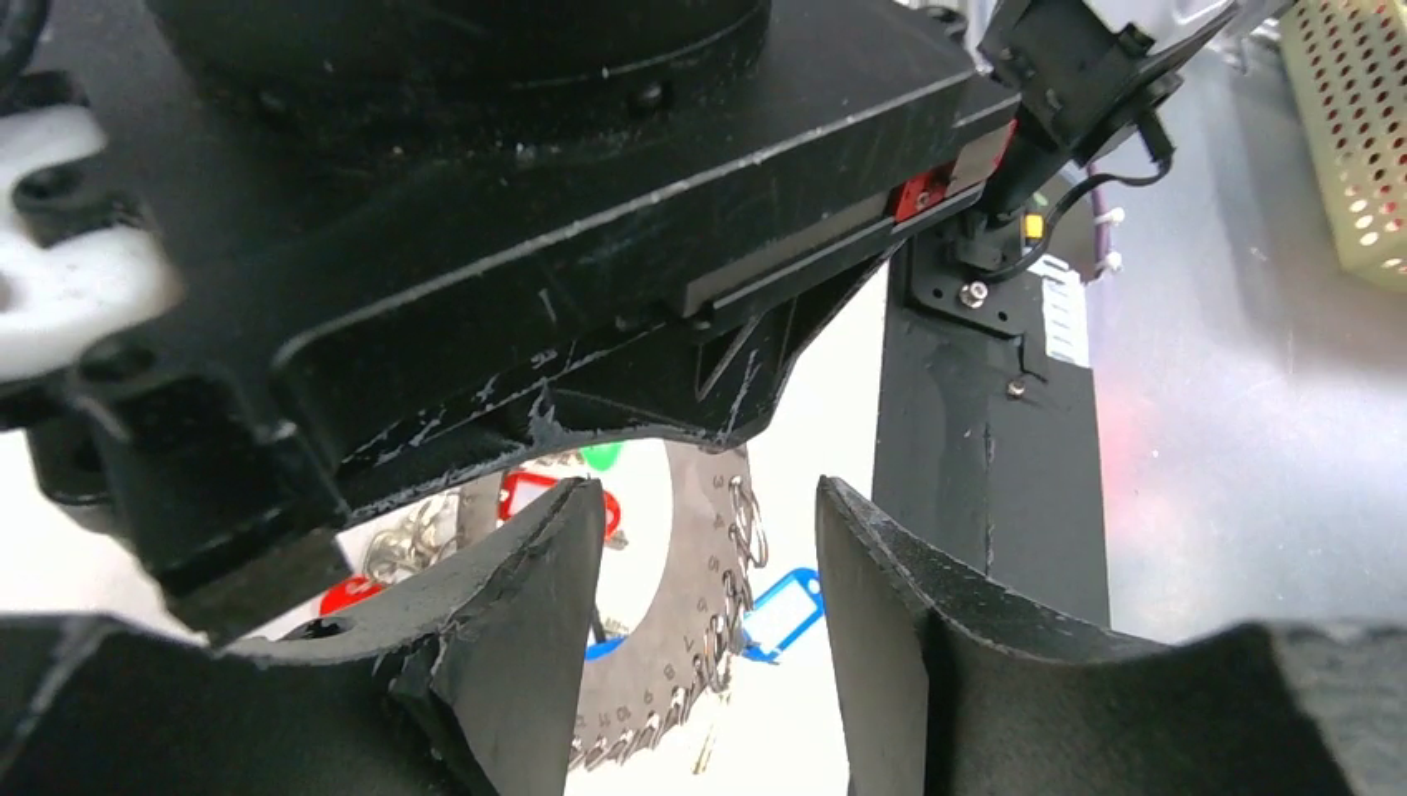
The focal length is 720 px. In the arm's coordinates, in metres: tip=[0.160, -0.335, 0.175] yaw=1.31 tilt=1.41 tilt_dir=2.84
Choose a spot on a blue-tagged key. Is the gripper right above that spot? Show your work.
Blue-tagged key: at (788, 606)
Going straight down, the gripper lands at: (706, 494)
Gap right in the image ≈ 0.065 m
Gap up in the image ≈ 0.020 m (measured in the arm's xy plane; from this camera angle, the point appears below the landing spot)
Image right, in the arm's axes = (cos(yaw), sin(yaw)) = (cos(1.31), sin(1.31)) = (0.258, 0.966)
Image up, in the arm's axes = (-sin(yaw), cos(yaw)) = (-0.966, 0.258)
Move = gap right * image right + gap up * image up = 0.065 * (0.258, 0.966) + 0.020 * (-0.966, 0.258) = (-0.003, 0.068) m
New position = tip + move = (0.160, -0.335) + (-0.003, 0.068) = (0.157, -0.267) m
Length of the move = sqrt((-0.003)^2 + 0.068^2) = 0.068 m
Lined up (within 0.02 m)? 0.068 >= 0.02, so no
